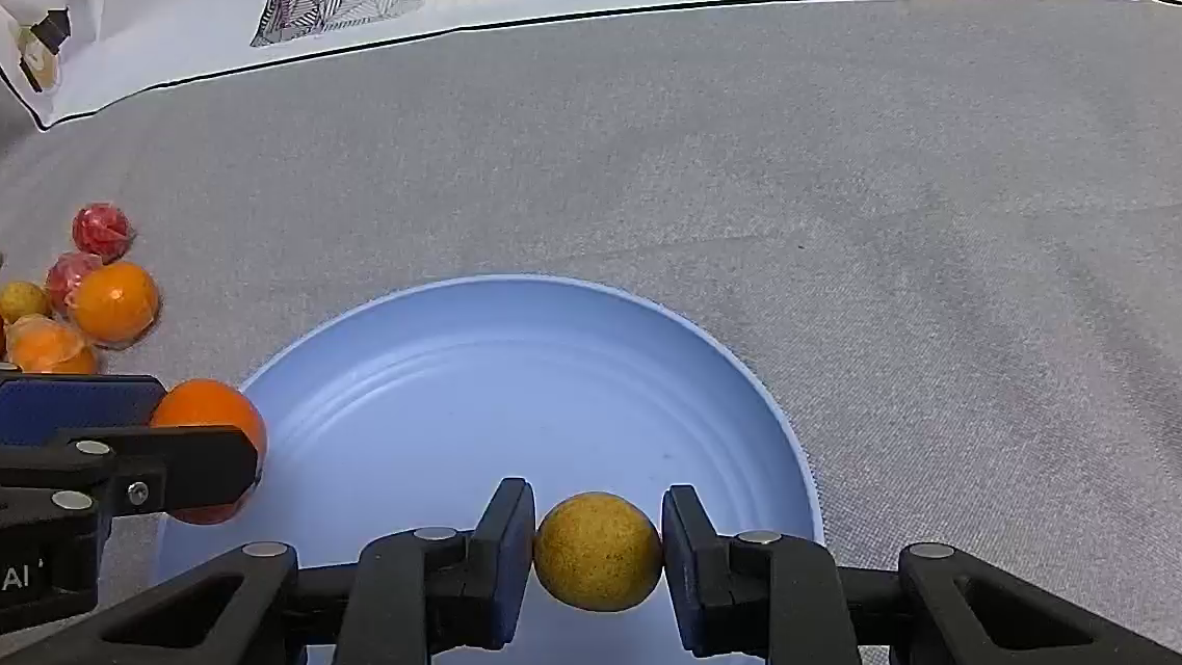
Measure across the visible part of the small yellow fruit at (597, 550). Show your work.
Actual span ~ 2.0 cm
Endpoints: (597, 493), (597, 611)
Span in pixels = 611 - 493 = 118 px
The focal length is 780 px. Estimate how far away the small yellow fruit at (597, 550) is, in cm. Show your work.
Depth = focal length * actual span / span in pixels = 780 * 2.0 / 118 = 13.2 cm
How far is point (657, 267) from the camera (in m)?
0.302
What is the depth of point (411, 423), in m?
0.258
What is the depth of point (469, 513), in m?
0.235
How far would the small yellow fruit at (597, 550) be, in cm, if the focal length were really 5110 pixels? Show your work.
Depth = focal length * actual span / span in pixels = 5110 * 2.0 / 118 = 86.6 cm
